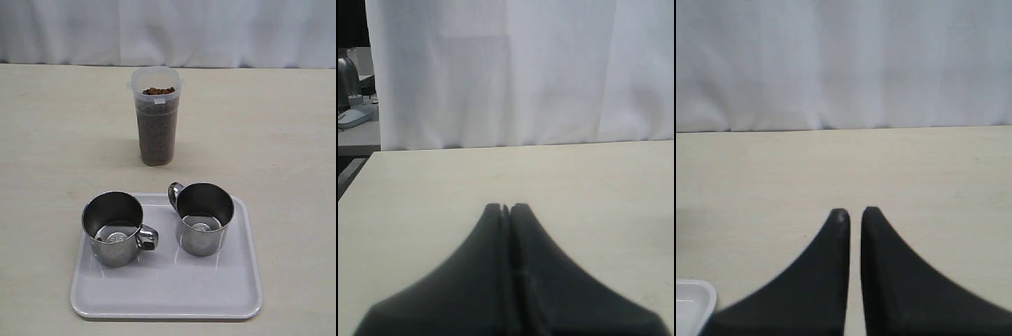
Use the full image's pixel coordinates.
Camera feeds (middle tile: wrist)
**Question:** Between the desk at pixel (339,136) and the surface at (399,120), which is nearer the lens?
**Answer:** surface at (399,120)

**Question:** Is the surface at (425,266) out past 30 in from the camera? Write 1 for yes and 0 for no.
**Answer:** 0

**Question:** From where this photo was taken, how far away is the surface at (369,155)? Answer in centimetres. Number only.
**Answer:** 82.9

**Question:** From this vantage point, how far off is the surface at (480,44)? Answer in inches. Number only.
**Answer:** 24.1

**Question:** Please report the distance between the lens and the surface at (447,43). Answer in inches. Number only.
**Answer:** 24.0

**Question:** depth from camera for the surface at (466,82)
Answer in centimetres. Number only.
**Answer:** 64.6

